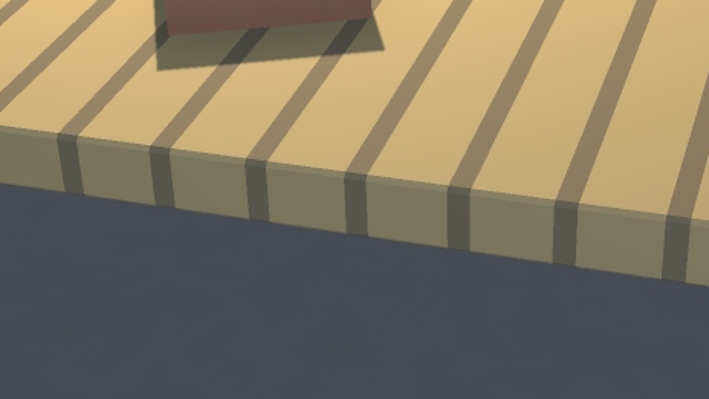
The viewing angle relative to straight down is 58°.
